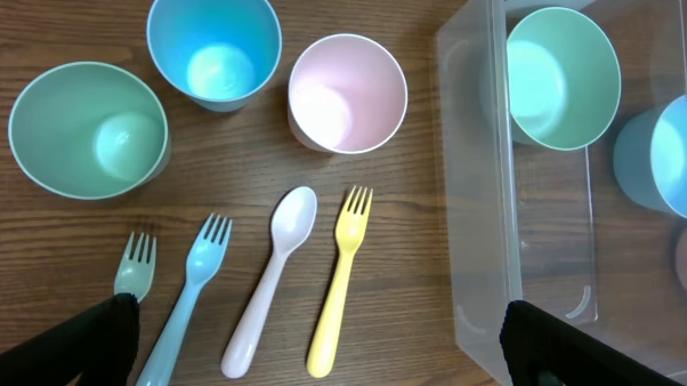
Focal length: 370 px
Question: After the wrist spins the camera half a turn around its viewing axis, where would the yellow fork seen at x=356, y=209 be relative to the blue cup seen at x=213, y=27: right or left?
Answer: left

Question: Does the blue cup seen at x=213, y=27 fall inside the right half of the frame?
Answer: no

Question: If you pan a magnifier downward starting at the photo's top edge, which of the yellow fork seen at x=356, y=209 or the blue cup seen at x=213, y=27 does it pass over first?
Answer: the blue cup

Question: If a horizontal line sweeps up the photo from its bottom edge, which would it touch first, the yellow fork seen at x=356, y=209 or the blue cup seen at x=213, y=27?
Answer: the yellow fork

